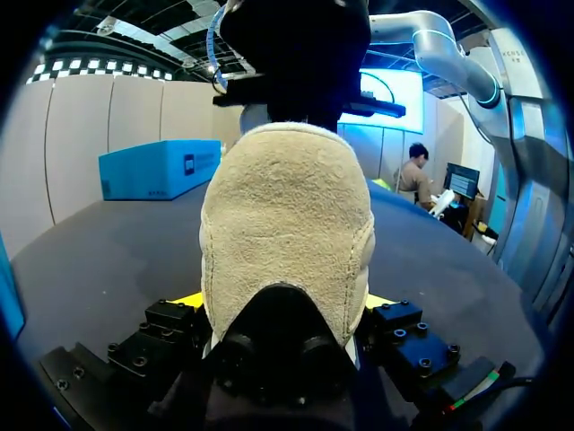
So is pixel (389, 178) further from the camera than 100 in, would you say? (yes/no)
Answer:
no
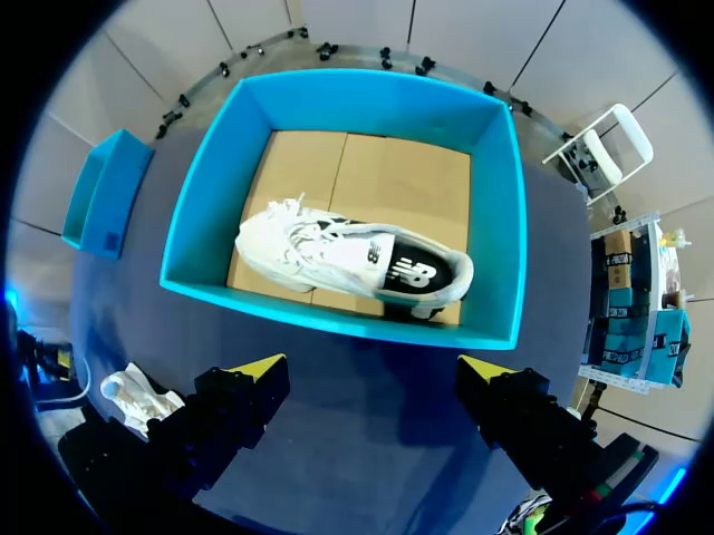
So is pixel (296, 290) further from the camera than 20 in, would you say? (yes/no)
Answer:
no
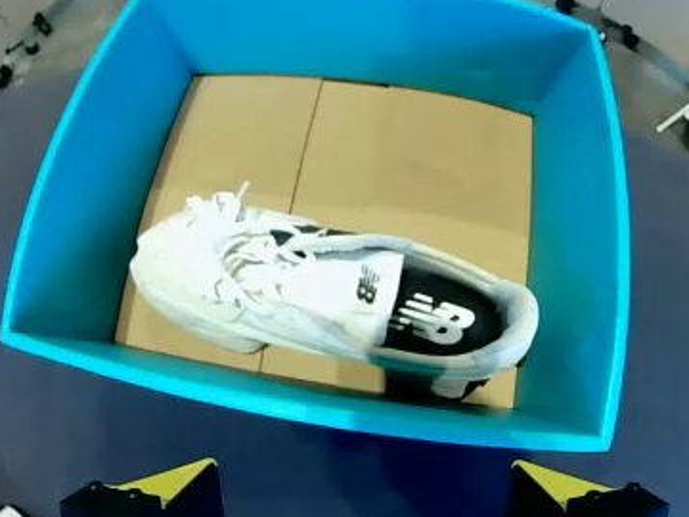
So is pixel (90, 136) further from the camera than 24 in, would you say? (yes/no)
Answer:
no
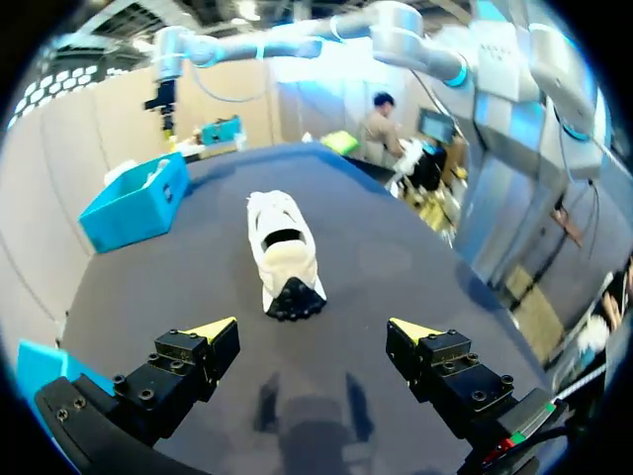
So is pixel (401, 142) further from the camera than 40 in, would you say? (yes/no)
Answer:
yes
